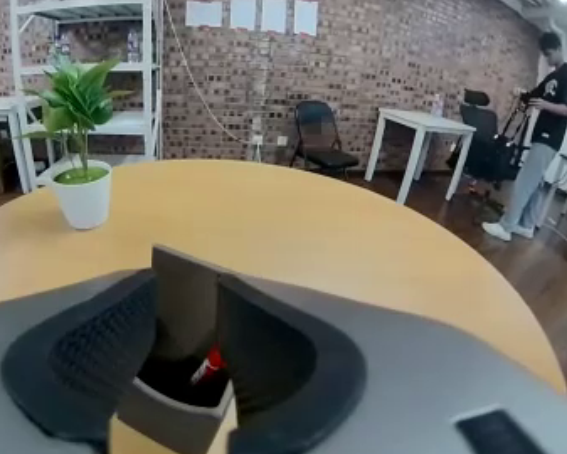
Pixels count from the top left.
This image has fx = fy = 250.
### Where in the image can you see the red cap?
(209, 365)

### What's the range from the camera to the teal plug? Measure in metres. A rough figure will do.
Not in the image.

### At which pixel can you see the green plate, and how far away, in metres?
No green plate in view.

